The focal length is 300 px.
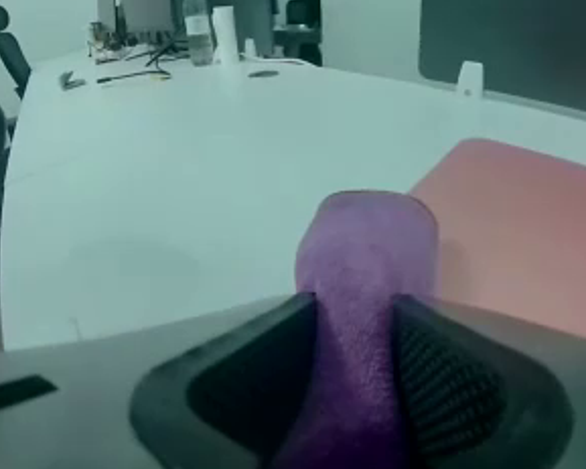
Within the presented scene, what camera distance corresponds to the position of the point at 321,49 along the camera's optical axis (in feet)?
2.858

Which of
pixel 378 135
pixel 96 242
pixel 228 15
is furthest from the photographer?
pixel 228 15

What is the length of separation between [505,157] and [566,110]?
0.668 ft

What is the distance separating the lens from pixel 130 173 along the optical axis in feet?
1.012

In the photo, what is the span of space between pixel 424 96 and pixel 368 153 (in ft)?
0.695

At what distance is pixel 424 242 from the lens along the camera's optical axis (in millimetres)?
130

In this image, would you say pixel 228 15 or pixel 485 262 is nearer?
pixel 485 262

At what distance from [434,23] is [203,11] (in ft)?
1.906

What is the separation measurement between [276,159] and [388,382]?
23.5 cm

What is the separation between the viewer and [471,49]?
335 mm

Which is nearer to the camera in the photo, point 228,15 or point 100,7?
point 228,15

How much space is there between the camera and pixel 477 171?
9.19 inches

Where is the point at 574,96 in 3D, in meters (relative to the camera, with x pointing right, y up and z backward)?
(0.370, 0.160, -0.266)

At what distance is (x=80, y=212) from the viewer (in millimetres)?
263

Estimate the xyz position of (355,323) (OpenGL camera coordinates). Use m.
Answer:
(0.022, -0.033, -0.112)

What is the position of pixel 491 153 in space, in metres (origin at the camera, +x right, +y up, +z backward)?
(0.193, 0.071, -0.251)

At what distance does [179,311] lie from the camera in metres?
0.180

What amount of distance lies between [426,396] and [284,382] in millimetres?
44

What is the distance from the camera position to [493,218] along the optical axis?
0.621ft

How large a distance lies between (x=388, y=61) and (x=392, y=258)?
2.616 ft

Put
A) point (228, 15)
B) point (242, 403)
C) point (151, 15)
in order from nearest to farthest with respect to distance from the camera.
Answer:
point (242, 403) < point (228, 15) < point (151, 15)

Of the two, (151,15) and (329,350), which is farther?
(151,15)

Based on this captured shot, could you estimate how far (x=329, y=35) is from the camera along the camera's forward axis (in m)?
0.814
